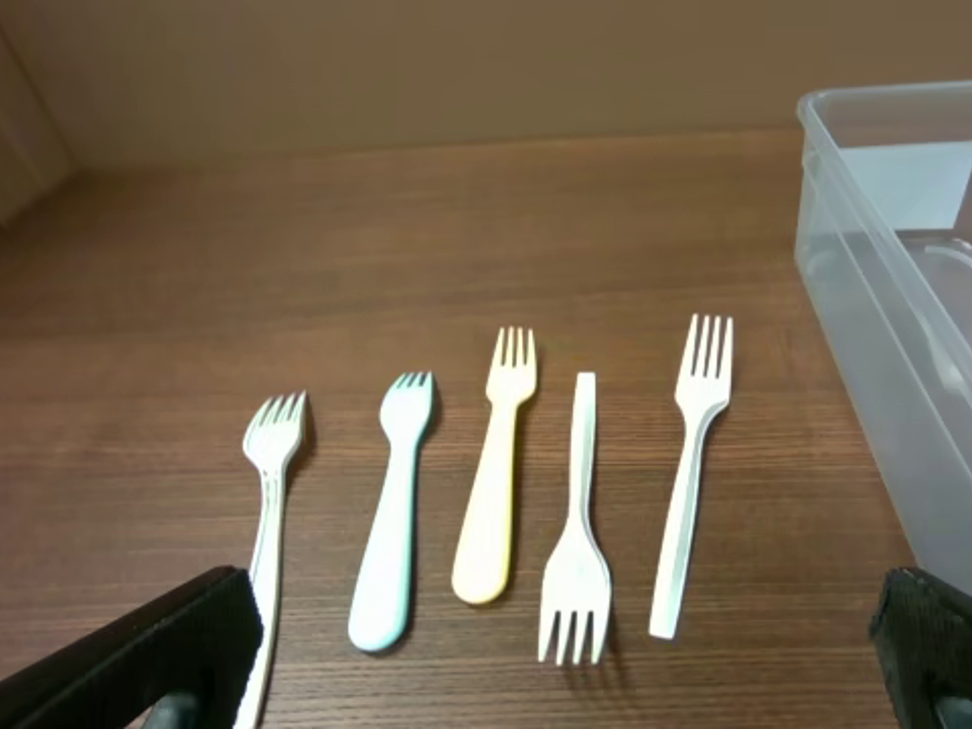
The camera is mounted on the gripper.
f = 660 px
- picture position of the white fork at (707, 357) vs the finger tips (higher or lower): Higher
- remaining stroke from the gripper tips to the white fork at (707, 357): 25.3 centimeters
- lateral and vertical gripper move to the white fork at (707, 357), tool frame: Right: 7.4 centimeters, then down: 8.1 centimeters
